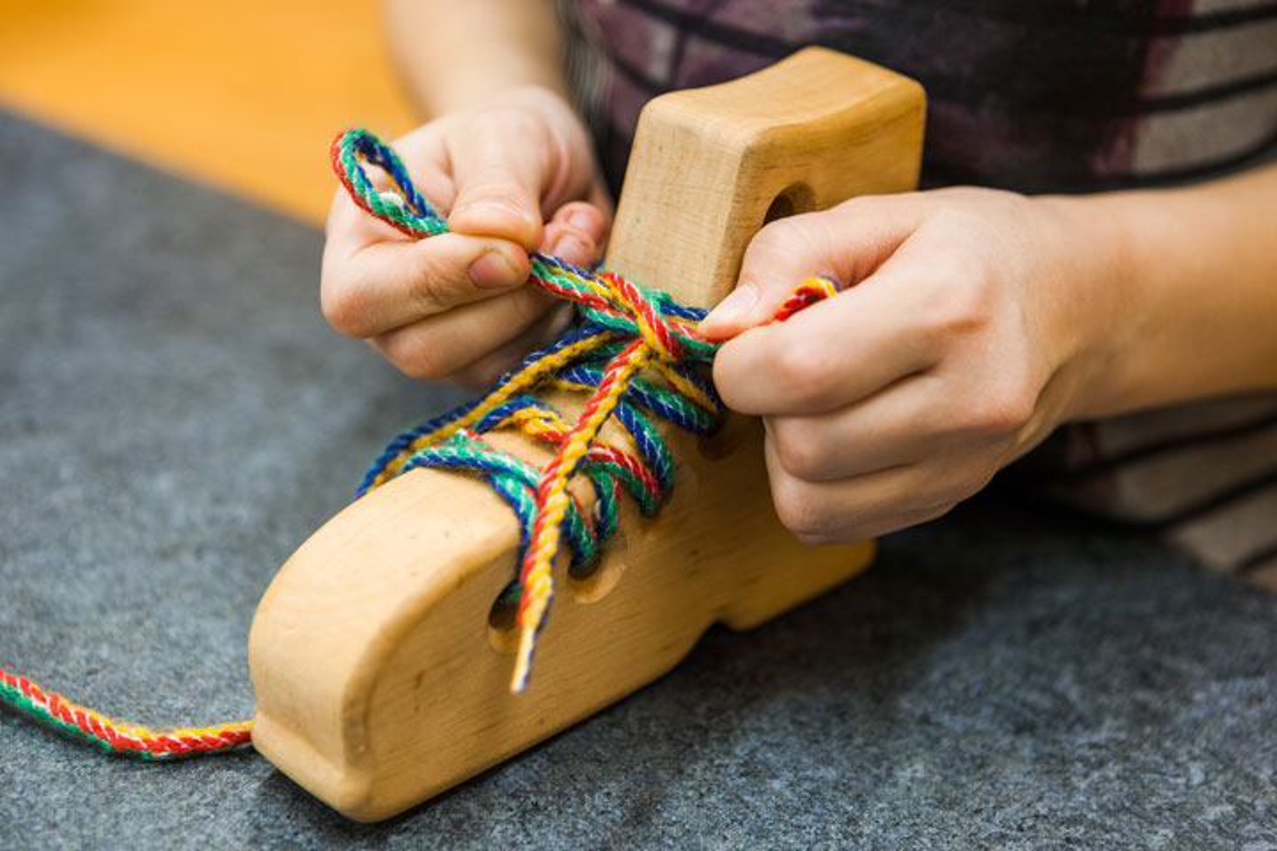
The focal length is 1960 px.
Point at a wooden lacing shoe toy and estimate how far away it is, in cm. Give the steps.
Position in the image: (626, 612)
Edge pixels: (339, 809), (887, 75)
Apparent size = √((887 − 339)² + (809 − 75)²) = 916 px
Real size ≈ 20.0 cm
Depth = focal length × real size / apparent size = 1960 × 20.0 / 916 = 42.8 cm
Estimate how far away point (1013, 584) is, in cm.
51.8
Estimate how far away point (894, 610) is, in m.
0.499
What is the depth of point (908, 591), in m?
0.509
